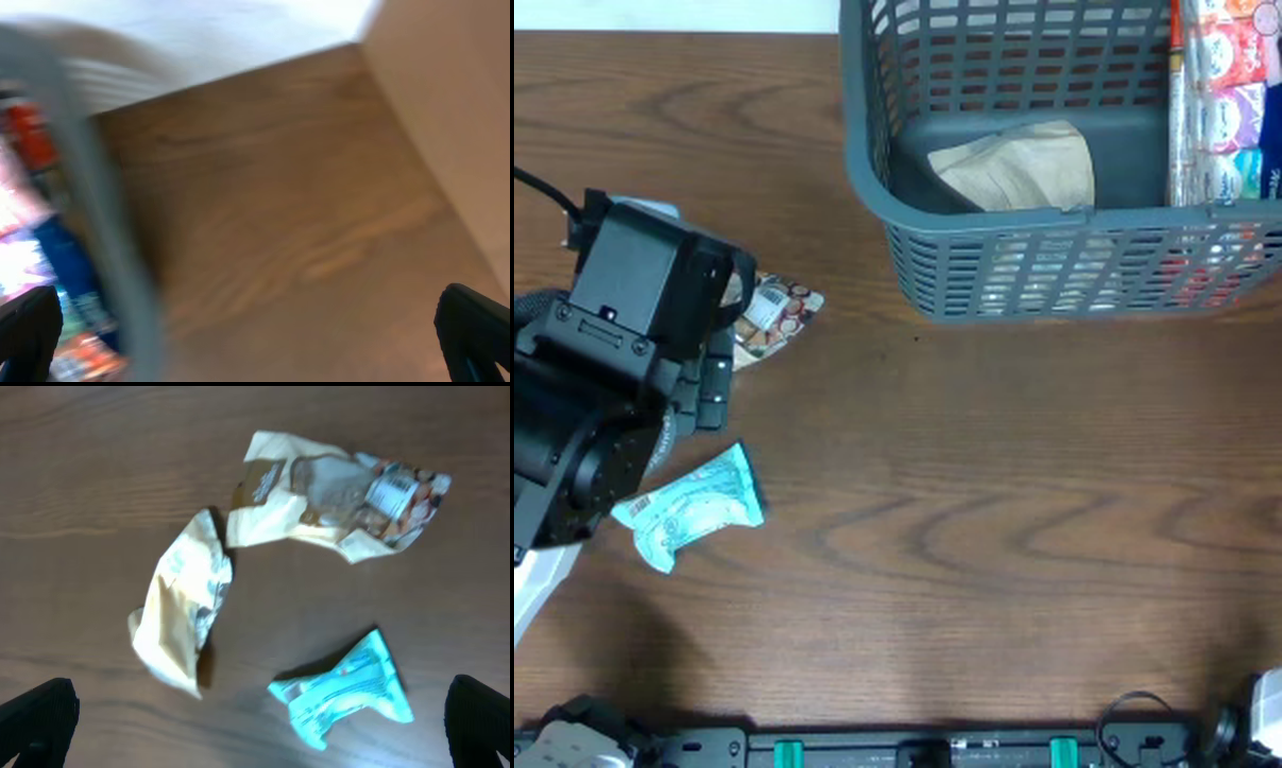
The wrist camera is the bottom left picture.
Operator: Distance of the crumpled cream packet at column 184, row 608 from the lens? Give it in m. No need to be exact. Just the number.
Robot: 0.41
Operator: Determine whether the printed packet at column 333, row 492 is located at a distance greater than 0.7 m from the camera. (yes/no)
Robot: No
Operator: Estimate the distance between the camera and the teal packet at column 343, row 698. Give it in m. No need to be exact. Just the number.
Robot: 0.32
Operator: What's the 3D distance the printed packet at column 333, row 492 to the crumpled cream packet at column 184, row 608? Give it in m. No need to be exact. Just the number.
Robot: 0.21
